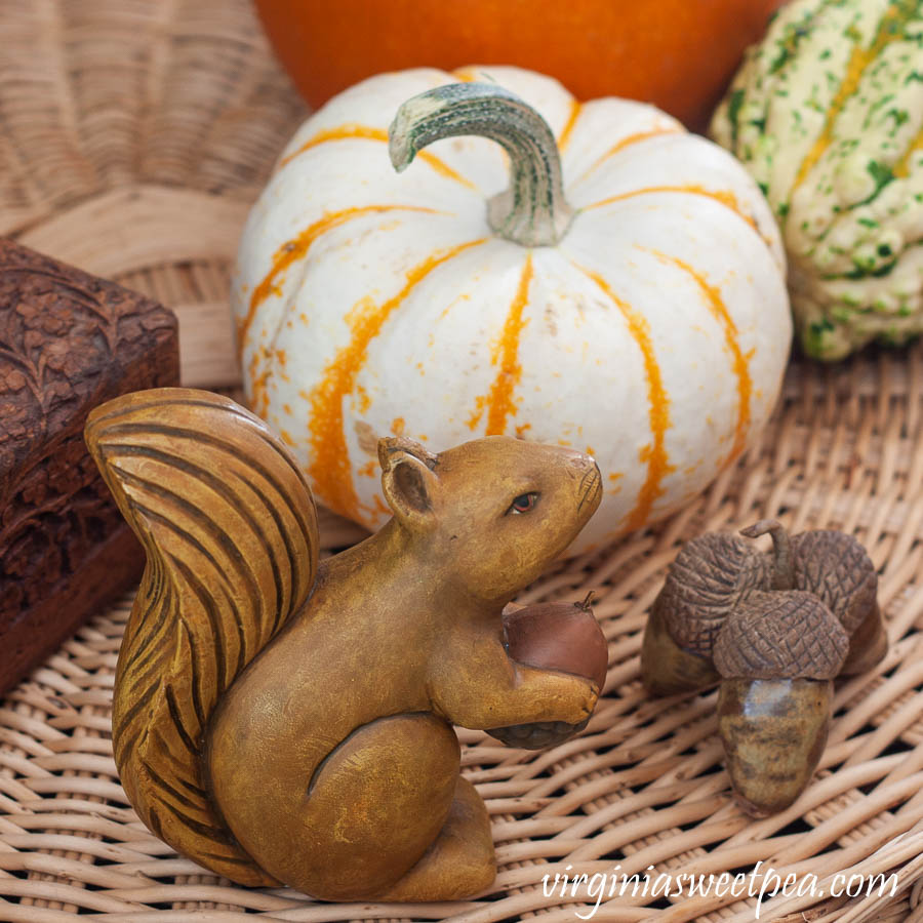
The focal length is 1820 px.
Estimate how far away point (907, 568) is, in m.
0.49
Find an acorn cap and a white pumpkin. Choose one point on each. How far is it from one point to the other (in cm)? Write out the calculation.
Acorn cap: pixel (781, 639), depth ≈ 40.3 cm
White pumpkin: pixel (511, 288), depth ≈ 44.1 cm
Gap across the image ≈ 10.0 cm
Depth gap = 44.1 − 40.3 = 3.8 cm
Distance = √(gap across the image² + depth gap²) = √(10.0² + 3.8²) = 10.7 cm
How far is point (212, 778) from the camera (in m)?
0.36
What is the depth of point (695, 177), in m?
0.48
